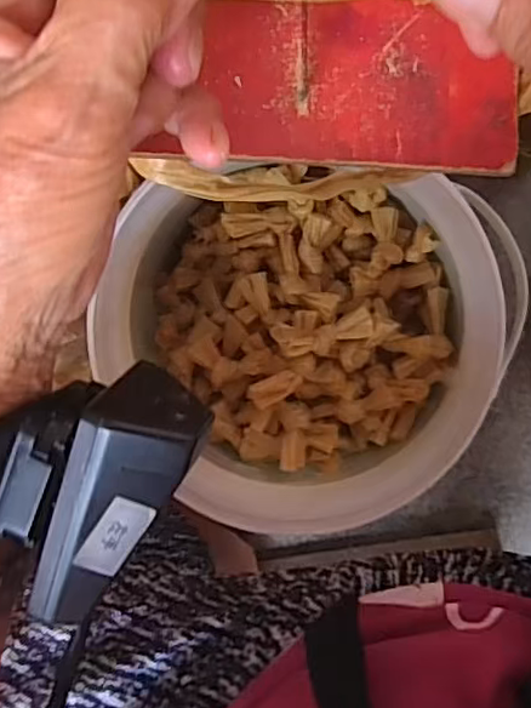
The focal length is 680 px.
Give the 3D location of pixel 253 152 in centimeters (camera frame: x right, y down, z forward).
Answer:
(-0.4, -7.2, 23.6)

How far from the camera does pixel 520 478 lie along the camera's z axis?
2.281 feet

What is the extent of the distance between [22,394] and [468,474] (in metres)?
0.582

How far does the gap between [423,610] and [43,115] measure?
0.280 metres

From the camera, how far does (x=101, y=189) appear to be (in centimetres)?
15.1

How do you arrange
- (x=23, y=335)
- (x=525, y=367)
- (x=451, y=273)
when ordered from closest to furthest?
(x=23, y=335) → (x=451, y=273) → (x=525, y=367)

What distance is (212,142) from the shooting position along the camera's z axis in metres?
0.178

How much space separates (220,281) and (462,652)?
1.120 ft

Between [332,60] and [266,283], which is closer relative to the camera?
[332,60]

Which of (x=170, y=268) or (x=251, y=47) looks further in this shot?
(x=170, y=268)

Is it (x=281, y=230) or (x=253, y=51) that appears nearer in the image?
(x=253, y=51)

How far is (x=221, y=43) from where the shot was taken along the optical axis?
0.768ft

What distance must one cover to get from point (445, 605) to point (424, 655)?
3.7 cm

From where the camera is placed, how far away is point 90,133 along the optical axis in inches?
5.55

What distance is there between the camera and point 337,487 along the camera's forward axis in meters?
0.478

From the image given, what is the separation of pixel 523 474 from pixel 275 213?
1.253 ft

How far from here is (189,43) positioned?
165 mm

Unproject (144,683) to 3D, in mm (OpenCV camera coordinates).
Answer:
(-57, 155, 378)

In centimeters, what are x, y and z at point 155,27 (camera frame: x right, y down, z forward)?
(-2.4, -7.0, 13.8)

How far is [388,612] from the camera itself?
0.334 meters

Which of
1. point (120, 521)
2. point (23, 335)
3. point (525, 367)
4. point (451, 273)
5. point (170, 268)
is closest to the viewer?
point (23, 335)

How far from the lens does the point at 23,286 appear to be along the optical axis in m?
0.156

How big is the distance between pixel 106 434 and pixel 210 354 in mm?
348
